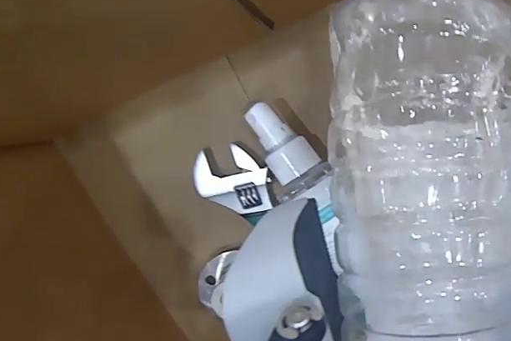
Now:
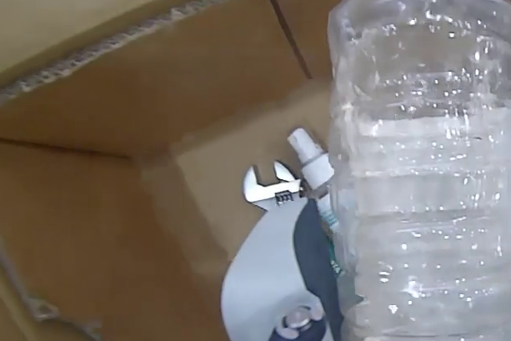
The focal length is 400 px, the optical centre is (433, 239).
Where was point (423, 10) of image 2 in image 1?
moved
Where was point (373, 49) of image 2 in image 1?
moved
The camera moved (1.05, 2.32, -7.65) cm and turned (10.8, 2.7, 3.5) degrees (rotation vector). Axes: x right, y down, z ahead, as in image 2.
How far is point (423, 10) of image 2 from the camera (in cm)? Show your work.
In image 1: it moved, so can't triangulate
Depth by eye ≈ 9.5 cm
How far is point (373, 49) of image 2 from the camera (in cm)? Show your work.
In image 1: it moved, so can't triangulate
Depth by eye ≈ 9.6 cm
